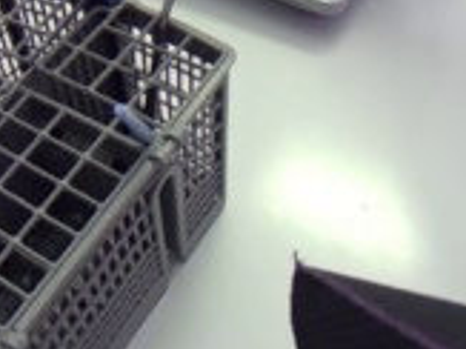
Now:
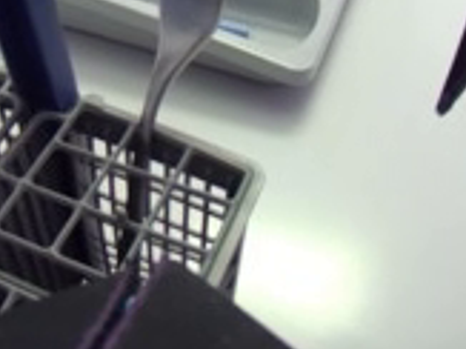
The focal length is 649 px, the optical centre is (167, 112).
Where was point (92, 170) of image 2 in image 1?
[126, 44]
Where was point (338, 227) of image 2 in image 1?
[341, 127]
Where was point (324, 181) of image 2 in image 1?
[337, 92]
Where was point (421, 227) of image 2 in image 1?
[409, 137]
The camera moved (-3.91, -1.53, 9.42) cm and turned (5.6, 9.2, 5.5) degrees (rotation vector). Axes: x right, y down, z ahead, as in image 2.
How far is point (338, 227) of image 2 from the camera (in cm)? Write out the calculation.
Match in image 1: (341, 127)
Lens distortion: too large to triangulate
Estimated depth: about 31.2 cm
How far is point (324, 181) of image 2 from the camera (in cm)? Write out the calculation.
Match in image 1: (337, 92)
Lens distortion: small
Without the rotation = (337, 92) rotated by (-5.6, -9.2, -5.5) degrees = (230, 144)
Disparity in x = 230 - 324 = -94 px
Pixels from centre = 230 - 167 = 63 px
Depth = (focal length * move right - pixels from centre * move ahead) / disparity = (649 * (-3.91) - 63 * 9.42) / (-94) = (-2537.59 - 593.46) / (-94) = -3131.05 / (-94) = 33.3 cm
